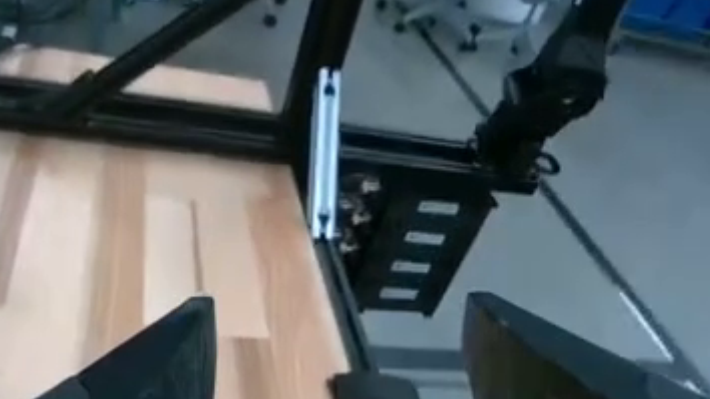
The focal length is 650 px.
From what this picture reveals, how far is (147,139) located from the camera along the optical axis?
599 mm

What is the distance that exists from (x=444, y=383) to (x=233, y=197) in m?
1.265

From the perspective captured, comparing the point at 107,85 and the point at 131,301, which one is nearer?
the point at 131,301

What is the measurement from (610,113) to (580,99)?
130.66 inches

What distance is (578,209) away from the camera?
2715 millimetres

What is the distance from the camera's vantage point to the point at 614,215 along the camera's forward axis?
108.65 inches

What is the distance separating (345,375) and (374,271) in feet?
1.049

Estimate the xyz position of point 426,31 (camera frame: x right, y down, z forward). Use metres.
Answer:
(0.421, -1.029, 4.057)

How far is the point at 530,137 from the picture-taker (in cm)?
70.8

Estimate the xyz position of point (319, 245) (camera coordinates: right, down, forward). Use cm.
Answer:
(-3.2, 4.0, 56.1)

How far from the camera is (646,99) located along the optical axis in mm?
4188

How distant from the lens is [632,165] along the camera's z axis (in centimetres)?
325.6

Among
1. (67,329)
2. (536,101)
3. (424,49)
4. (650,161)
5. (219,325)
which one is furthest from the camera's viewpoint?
(424,49)

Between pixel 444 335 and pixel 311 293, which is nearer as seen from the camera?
pixel 311 293

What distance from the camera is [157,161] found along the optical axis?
589 millimetres

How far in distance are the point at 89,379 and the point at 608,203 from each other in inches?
117.37

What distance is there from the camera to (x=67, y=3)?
2.461 metres

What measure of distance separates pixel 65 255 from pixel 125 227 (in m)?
0.057

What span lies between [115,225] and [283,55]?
2.829m

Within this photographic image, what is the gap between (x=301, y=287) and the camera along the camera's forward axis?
1.665ft

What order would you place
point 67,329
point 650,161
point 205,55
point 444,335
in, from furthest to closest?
point 650,161 → point 205,55 → point 444,335 → point 67,329

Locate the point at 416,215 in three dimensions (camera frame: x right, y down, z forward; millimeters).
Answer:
(64, 18, 718)

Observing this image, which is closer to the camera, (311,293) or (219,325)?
(219,325)
